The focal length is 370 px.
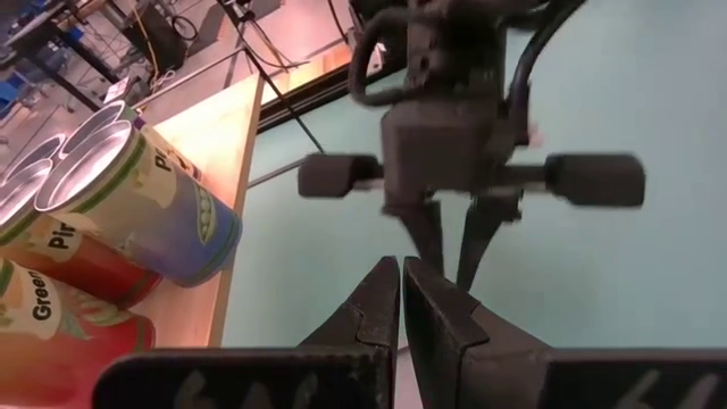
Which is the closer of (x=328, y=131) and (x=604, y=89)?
(x=604, y=89)

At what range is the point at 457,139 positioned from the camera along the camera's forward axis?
148 millimetres

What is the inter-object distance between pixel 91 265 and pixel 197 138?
0.194m

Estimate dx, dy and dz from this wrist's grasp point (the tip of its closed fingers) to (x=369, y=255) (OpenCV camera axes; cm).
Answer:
(-0.7, 3.1, 28.1)

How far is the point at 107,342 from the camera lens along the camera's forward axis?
21.0 centimetres

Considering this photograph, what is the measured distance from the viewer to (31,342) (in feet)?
0.590

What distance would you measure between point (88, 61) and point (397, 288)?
4595 mm

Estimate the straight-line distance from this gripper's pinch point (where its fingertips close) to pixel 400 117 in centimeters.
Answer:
7.6

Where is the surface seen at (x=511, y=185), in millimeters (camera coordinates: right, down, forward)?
(74, -11, 188)

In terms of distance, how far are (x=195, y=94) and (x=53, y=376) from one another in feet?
11.329

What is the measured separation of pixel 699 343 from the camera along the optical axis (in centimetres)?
23.3

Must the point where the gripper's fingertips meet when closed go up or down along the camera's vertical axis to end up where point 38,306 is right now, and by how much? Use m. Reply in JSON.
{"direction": "down", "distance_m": 0.031}

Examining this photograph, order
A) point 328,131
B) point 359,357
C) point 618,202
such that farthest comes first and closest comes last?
point 328,131, point 618,202, point 359,357

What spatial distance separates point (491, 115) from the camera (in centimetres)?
14.4

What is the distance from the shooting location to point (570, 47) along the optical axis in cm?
44.0

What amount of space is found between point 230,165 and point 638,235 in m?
0.345

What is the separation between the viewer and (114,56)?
12.059 feet

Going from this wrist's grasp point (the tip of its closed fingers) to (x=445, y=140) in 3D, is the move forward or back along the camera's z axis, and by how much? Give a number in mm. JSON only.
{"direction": "forward", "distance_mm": 41}

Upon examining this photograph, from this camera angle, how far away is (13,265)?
18.9cm

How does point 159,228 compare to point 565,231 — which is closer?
point 159,228

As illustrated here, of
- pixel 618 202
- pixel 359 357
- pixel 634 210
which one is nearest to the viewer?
pixel 359 357

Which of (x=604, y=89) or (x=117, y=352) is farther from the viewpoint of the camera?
(x=604, y=89)

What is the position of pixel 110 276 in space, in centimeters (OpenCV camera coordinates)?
(-17.5, 4.7, 24.9)

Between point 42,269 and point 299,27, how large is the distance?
3.212 metres

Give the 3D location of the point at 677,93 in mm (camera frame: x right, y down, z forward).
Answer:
(295, -108, 345)

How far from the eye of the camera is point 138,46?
3616mm

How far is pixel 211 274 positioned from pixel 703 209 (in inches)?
14.29
